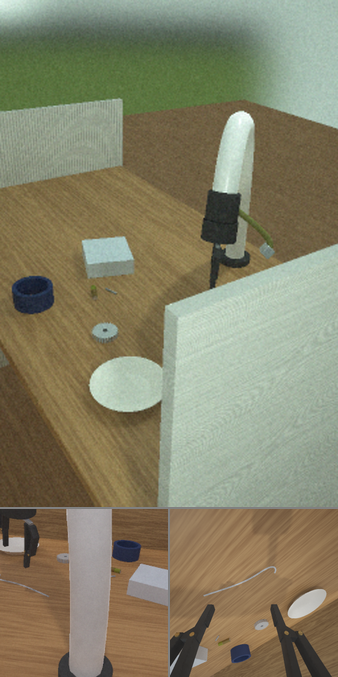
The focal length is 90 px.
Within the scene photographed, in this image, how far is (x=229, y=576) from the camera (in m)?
0.203

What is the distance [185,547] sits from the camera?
0.483 feet

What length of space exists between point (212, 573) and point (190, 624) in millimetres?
183

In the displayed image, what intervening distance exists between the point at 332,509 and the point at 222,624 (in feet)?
1.290

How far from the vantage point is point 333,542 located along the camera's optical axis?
23.0 centimetres

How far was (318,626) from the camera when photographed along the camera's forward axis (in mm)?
676

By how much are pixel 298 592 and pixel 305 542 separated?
16.5 centimetres

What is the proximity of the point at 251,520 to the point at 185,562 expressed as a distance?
0.449 ft

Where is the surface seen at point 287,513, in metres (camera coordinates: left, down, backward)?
(-0.058, -0.138, -0.161)

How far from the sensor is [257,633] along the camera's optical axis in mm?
432

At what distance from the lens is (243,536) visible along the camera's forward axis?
0.533ft

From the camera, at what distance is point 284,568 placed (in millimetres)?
234

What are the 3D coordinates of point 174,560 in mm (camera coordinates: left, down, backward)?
(137, -56, -154)

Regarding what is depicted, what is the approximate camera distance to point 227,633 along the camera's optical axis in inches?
13.85

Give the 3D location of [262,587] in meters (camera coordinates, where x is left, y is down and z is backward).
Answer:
(-0.022, -0.016, -0.253)

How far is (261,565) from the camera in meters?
0.209
